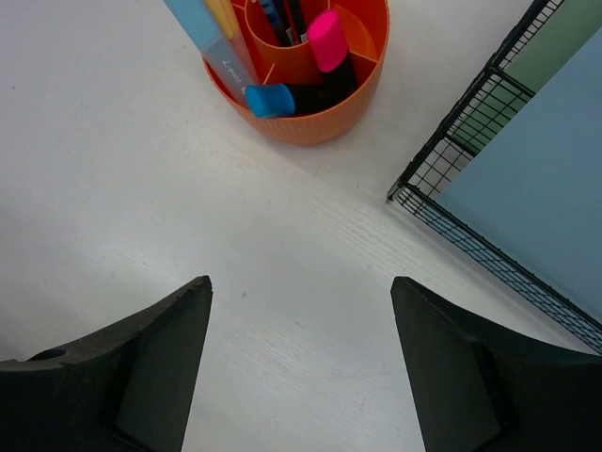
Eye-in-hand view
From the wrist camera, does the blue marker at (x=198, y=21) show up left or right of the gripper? left
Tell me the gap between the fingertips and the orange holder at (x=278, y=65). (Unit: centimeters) 19.8
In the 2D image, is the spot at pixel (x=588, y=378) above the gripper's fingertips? no
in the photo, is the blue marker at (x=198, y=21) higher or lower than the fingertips higher
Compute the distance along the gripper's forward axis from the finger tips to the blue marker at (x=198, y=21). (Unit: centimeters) 21.1
